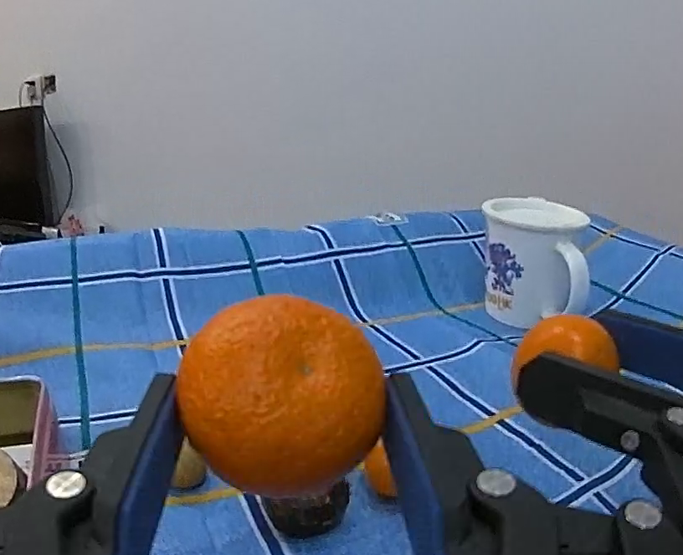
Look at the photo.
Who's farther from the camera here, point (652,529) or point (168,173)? point (168,173)
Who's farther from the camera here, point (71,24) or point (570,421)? point (71,24)
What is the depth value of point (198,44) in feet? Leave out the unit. 4.5
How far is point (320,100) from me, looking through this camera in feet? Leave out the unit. 4.4
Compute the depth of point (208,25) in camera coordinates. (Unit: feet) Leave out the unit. 4.4
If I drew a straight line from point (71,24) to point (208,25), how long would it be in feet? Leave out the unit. 1.9
